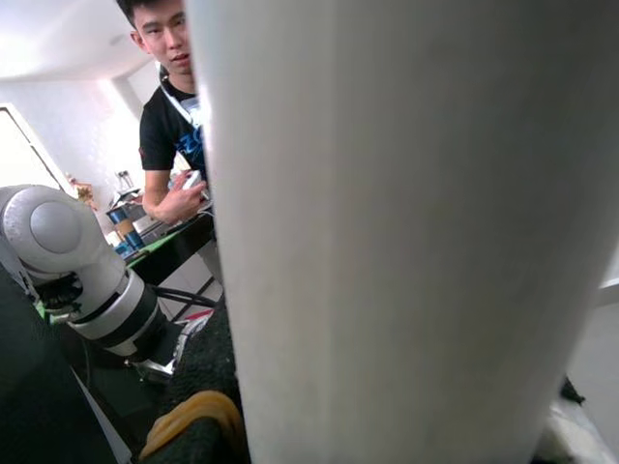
Which is further into the scene, the spot at (106, 284) or the spot at (435, 238)? the spot at (106, 284)
Tell me whether the spot at (397, 31) is closer to the camera than the spot at (240, 423). True or false? true
depth from camera for the spot at (528, 432) 5.1 cm
How far off is the spot at (106, 284) from the spot at (395, 136)? 33.0 cm
